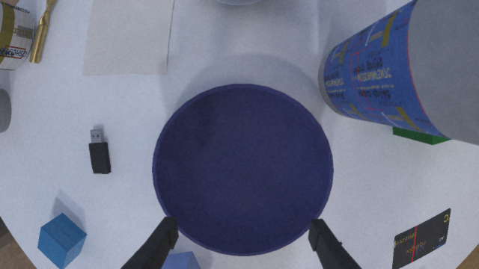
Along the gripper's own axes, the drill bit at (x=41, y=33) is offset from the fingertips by 20.6 cm to the left, 15.2 cm up and 5.5 cm forward.
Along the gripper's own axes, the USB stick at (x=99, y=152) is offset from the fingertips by 12.7 cm to the left, 3.2 cm up and 5.3 cm forward.
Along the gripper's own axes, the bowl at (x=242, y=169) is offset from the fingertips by 0.1 cm to the left, 2.1 cm up and 5.4 cm forward.
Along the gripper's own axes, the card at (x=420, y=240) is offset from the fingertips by 20.0 cm to the right, 7.1 cm down and 5.2 cm forward.
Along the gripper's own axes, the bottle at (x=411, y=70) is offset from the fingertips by 5.7 cm to the right, 9.0 cm up and 5.4 cm back.
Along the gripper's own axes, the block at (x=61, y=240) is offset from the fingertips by 18.0 cm to the left, 5.5 cm down and 2.6 cm forward.
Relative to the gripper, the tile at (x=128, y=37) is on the left.
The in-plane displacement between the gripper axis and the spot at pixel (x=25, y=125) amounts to 24.7 cm to the left and 5.7 cm up.
